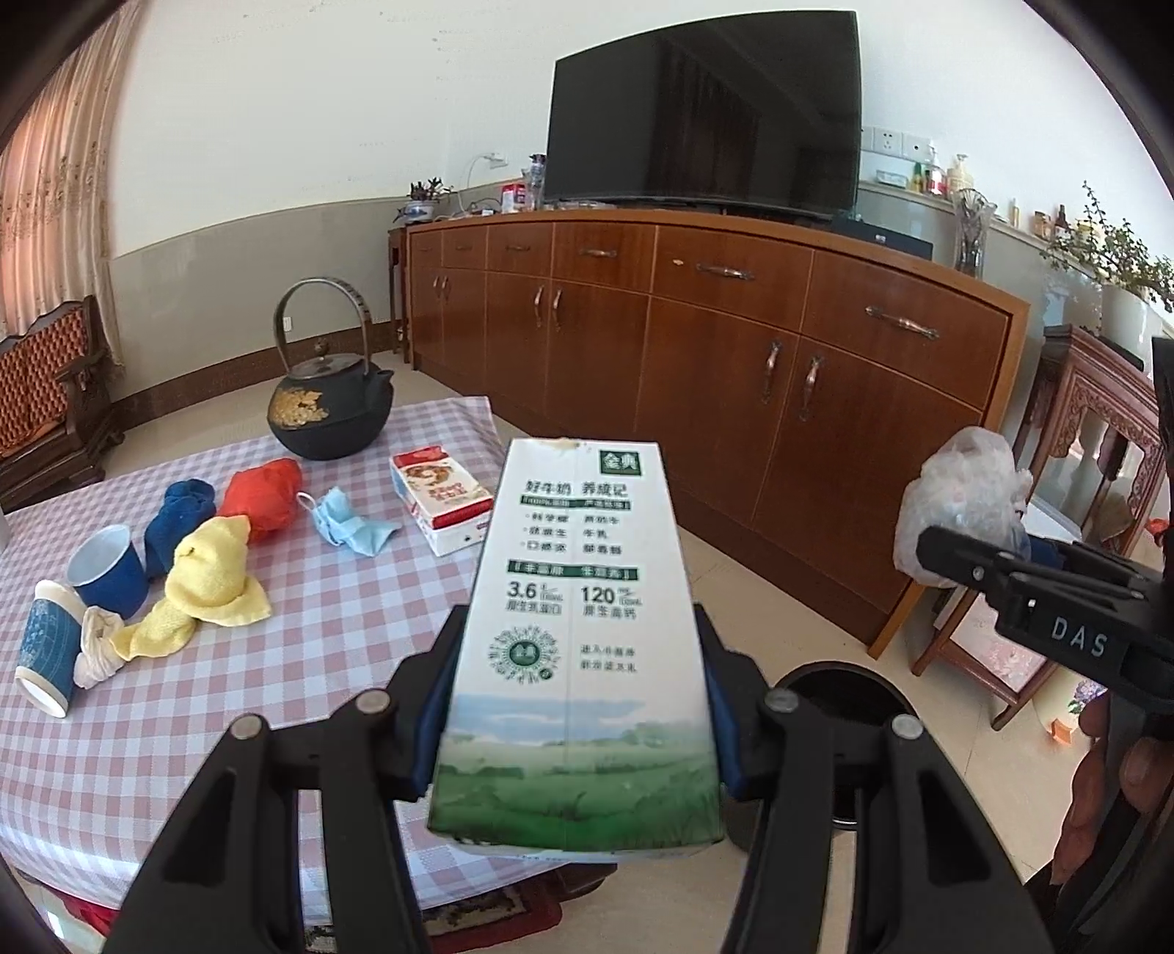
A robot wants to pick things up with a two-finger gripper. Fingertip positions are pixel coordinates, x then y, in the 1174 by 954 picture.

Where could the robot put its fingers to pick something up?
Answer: [[312, 537], [371, 514]]

